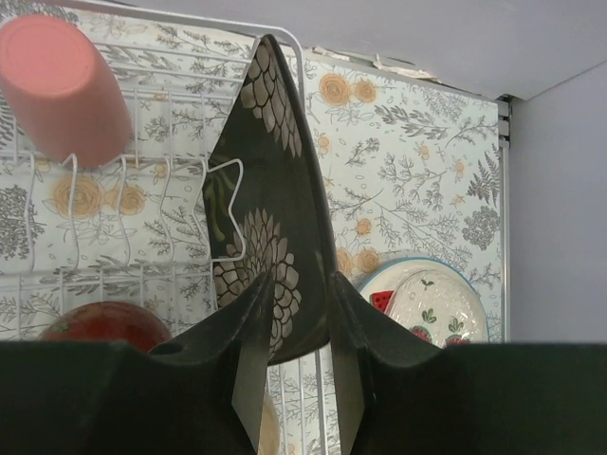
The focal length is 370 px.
The pink cup gets reached by a sideways scan starting at the image centre if the scan goes which way, left or right?
Answer: left
Shifting the gripper to the camera's left: is that moving closer to the pink cup?
Answer: yes
